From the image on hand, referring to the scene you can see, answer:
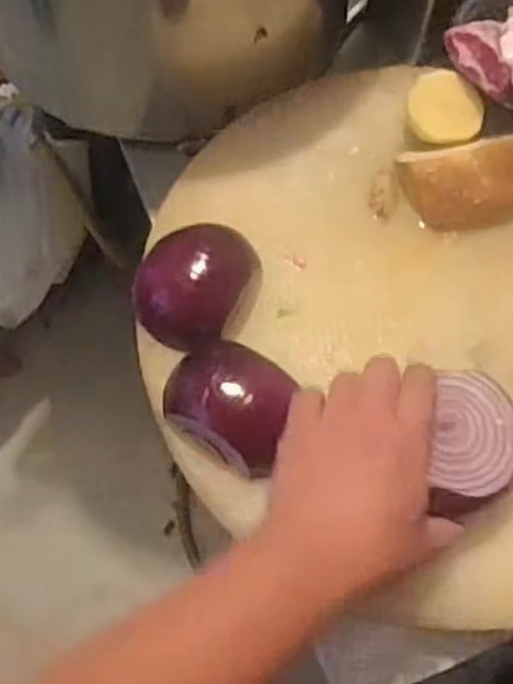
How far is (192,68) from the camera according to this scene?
0.599 m

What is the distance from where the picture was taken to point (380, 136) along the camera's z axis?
601 mm

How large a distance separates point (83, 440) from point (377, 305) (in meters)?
0.898

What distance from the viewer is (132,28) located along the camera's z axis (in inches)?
22.43

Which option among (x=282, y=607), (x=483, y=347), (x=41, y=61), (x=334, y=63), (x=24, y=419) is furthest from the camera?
(x=24, y=419)

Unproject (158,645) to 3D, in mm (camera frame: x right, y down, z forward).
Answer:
(-39, 120, 336)

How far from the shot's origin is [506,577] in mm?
488

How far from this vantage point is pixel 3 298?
3.061 ft

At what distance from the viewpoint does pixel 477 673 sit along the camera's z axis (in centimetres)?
118.9

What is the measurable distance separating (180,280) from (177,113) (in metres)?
0.177

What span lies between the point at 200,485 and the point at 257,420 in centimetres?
5.5

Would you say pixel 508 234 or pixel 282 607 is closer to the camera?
pixel 282 607

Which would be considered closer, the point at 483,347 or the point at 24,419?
the point at 483,347

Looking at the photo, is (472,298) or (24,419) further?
(24,419)

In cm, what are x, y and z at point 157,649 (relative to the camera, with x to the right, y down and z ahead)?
(-3.9, 12.1, 33.5)

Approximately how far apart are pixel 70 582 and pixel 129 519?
5.22 inches

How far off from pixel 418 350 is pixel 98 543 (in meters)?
0.942

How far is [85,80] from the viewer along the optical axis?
2.015ft

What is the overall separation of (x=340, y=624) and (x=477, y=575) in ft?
0.281

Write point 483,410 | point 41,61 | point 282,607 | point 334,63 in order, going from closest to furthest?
point 282,607
point 483,410
point 41,61
point 334,63

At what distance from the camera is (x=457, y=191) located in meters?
0.560

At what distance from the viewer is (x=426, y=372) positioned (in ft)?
1.504

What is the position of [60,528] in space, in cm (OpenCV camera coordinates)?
(-31.7, 29.8, 135.1)
